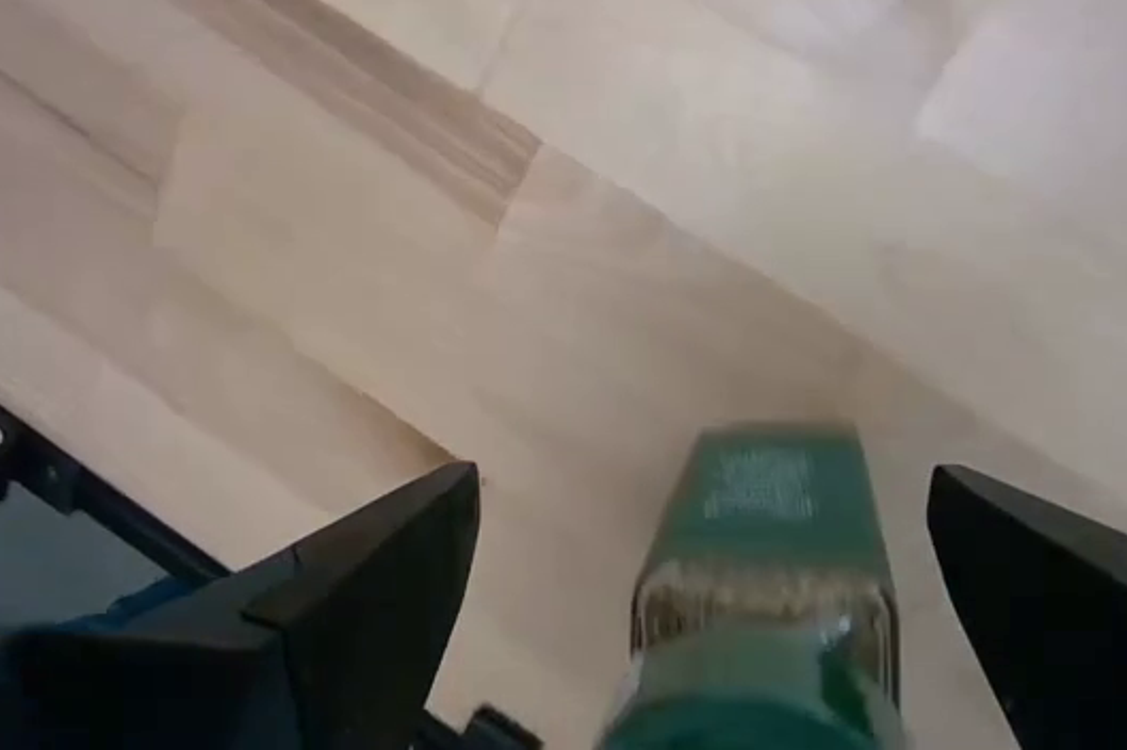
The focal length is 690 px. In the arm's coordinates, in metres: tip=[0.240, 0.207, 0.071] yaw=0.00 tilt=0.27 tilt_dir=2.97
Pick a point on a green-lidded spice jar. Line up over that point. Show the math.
Green-lidded spice jar: pixel (812, 593)
Spot straight below the gripper: (759, 356)
Error right in the picture ≈ 0.017 m
Error up in the picture ≈ -0.014 m
Picture right, in the arm's axes = (cos(yaw), sin(yaw)) = (cos(0.00), sin(0.00)) = (1.000, 0.000)
Picture up, in the arm's axes = (-sin(yaw), cos(yaw)) = (0.000, 1.000)
Move = error right × picture right + error up × picture up = 0.017 × (1.000, 0.000) + (-0.014) × (0.000, 1.000) = (0.017, -0.014) m
New position = tip + move = (0.240, 0.207) + (0.017, -0.014) = (0.257, 0.193) m
Distance to move = √(0.017² + (-0.014)²) = 0.022 m
Lined up before moving (within 0.02 m)? 0.022 ≥ 0.02, so no
